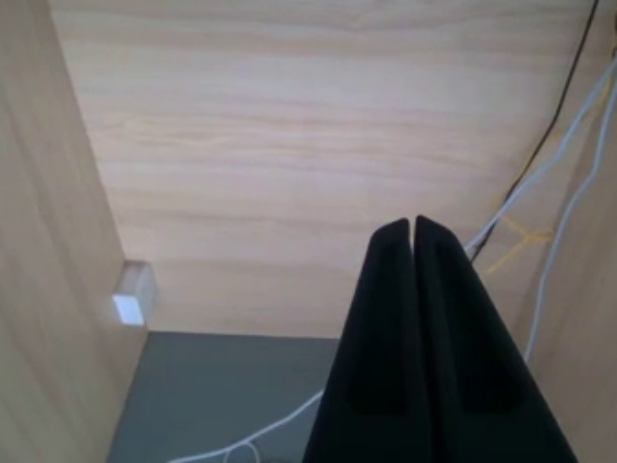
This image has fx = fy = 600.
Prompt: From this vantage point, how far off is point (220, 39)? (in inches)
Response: 30.8 in

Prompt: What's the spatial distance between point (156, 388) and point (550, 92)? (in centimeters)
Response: 81.8 cm

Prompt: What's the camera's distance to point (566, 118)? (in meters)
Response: 0.793 m

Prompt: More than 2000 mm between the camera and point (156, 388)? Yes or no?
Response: No

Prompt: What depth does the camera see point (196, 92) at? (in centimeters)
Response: 83.6 cm

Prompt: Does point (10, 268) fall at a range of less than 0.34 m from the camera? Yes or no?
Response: No

